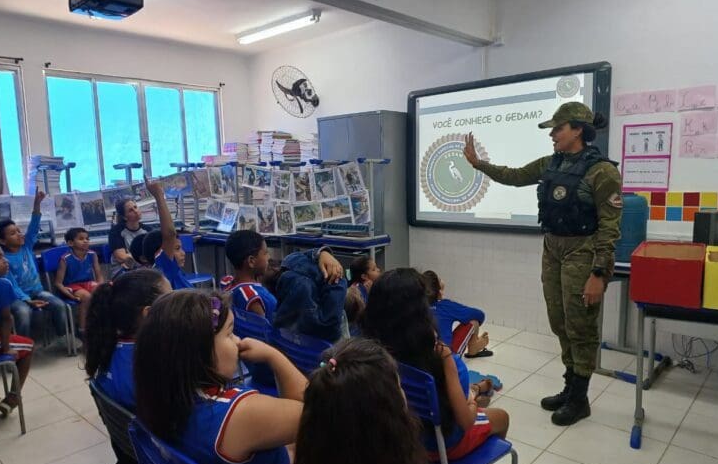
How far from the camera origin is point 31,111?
5162mm

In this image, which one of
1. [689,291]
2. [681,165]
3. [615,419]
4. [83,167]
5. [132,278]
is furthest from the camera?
[83,167]

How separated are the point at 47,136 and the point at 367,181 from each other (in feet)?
11.4

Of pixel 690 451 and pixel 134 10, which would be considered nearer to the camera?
pixel 690 451

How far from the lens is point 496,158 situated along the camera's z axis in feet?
13.7

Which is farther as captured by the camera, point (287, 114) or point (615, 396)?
point (287, 114)

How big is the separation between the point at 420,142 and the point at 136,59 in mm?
3537

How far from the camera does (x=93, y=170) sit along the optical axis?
5.74 m

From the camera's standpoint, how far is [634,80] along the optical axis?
3.51m

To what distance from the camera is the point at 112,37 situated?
5.63 m

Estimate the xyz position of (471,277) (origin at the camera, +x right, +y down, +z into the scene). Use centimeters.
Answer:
(100, 40, 449)

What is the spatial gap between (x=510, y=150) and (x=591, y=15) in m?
1.10

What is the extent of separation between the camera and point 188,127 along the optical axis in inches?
254

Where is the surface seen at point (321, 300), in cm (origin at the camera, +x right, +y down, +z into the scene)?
(-14, 26, 192)

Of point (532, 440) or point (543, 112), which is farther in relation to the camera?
point (543, 112)

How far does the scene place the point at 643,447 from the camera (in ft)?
7.92

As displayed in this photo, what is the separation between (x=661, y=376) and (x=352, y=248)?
224cm

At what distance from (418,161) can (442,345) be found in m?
3.32

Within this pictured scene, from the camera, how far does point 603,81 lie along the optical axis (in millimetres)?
3587

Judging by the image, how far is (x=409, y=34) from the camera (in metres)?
4.79

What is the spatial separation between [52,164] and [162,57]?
2054 millimetres

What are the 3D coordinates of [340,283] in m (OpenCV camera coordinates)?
(-0.07, 0.20, 1.96)

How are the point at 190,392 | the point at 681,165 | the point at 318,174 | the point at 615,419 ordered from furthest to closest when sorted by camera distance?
the point at 318,174
the point at 681,165
the point at 615,419
the point at 190,392
